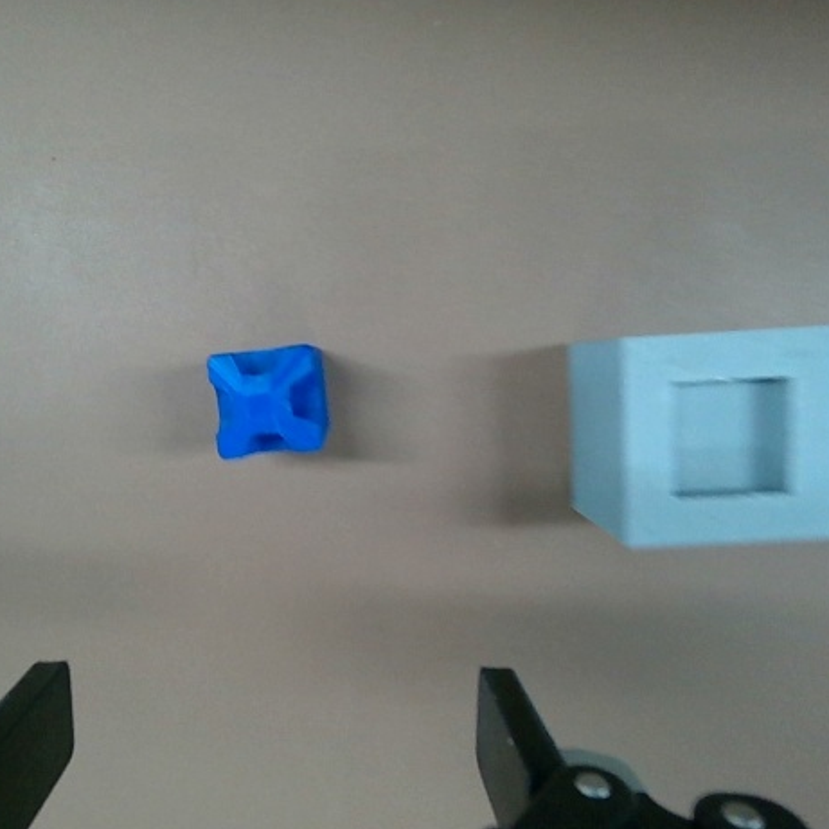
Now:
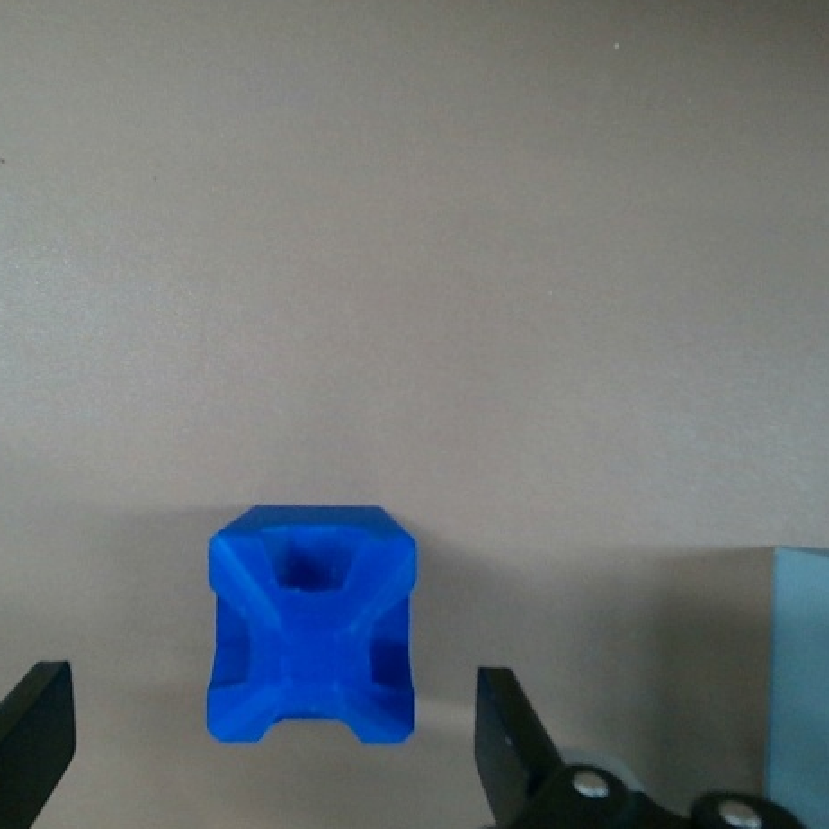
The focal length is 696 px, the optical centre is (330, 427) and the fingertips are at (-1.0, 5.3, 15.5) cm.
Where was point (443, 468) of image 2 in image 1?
[352, 317]
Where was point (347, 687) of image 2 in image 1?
[281, 419]
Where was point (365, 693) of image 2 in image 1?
[290, 421]
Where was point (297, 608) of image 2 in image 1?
[251, 383]
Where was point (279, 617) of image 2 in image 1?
[243, 388]
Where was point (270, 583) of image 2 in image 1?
[237, 375]
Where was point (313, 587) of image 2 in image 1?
[259, 373]
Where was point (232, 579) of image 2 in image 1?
[220, 376]
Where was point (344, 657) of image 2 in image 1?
[278, 405]
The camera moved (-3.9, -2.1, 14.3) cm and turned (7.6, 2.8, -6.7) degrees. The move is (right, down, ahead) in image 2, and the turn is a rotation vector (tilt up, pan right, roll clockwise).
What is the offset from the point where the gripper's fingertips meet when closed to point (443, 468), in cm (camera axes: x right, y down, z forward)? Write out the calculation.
Match in image 1: (352, 317)
Lens distortion: small
Without the rotation = (352, 317) rotated by (-7.6, -2.8, 6.7) degrees = (325, 411)
Disparity in x = 325 - 443 = -118 px
Pixels from centre = 325 - 330 = -5 px
Depth = (focal length · move right - pixels from centre · move ahead) / disparity = (696 · (-3.9) - (-5) · 14.3) / (-118) = (-2714.4 - (-71.5)) / (-118) = -2642.9 / (-118) = 22.4 cm
Right of the camera = (x - centre x) · depth / focal length = (443 - 330) · 22.4 / 696 = 3.6 cm
Down from the camera = (y - centre y) · depth / focal length = (468 - 427) · 22.4 / 696 = 1.3 cm
Offset = (right, down, depth) - fingertips = (3.6, 1.3, 22.4) - (-1.0, 5.3, 15.5) = (4.6, -4.0, 6.9) cm
Between the fingers? no
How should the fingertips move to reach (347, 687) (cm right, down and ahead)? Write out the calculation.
Match in image 1: (281, 419)
Lens distortion: small
Without the rotation = (281, 419) rotated by (-7.6, -2.8, 6.7) degrees = (242, 504)
Disparity in y = 504 - 687 = -183 px
Pixels from centre = 504 - 427 = 77 px
Depth = (focal length · move down - pixels from centre · move ahead) / disparity = (696 · (-2.1) - 77 · 14.3) / (-183) = (-1461.6 - 1101.1) / (-183) = -2562.7 / (-183) = 14.0 cm
Right of the camera = (x - centre x) · depth / focal length = (347 - 330) · 14.0 / 696 = 0.3 cm
Down from the camera = (y - centre y) · depth / focal length = (687 - 427) · 14.0 / 696 = 5.2 cm
Offset = (right, down, depth) - fingertips = (0.3, 5.2, 14.0) - (-1.0, 5.3, 15.5) = (1.3, -0.1, -1.5) cm
Between the fingers? yes
